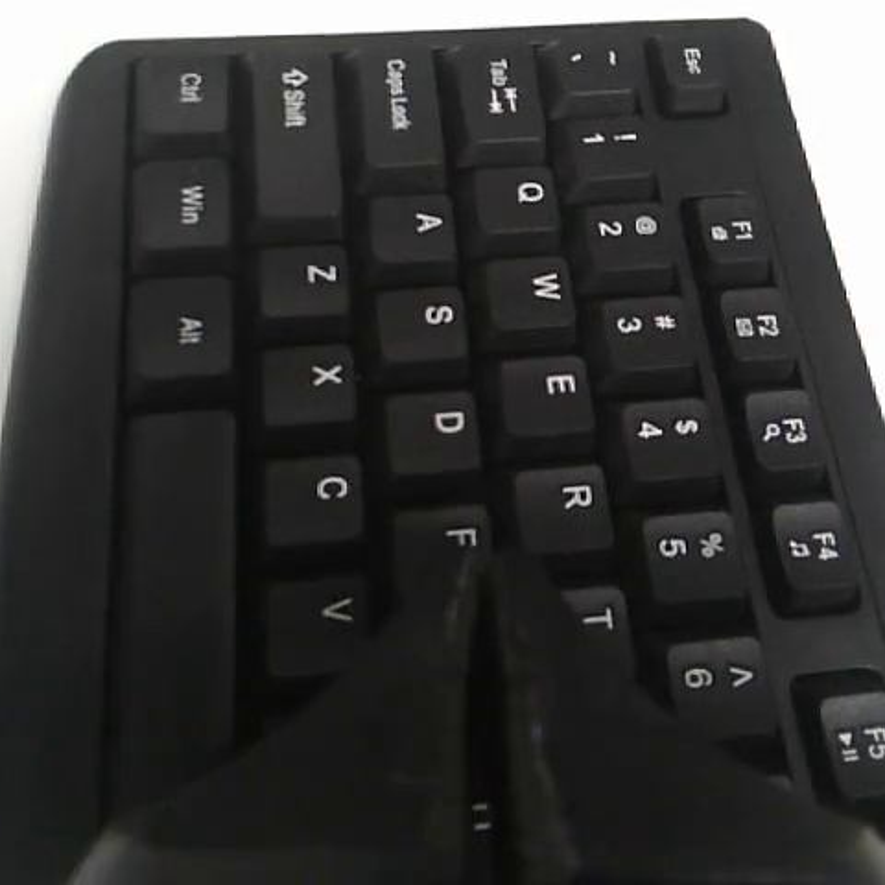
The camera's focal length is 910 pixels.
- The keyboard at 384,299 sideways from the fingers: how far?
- left 15 mm
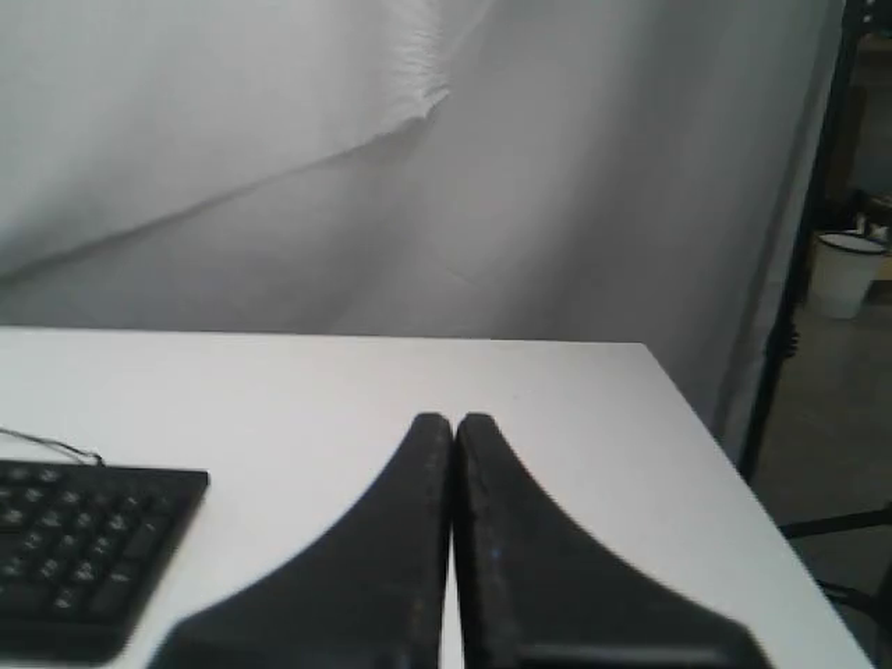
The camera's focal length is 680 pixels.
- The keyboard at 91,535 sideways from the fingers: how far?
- left 205 mm
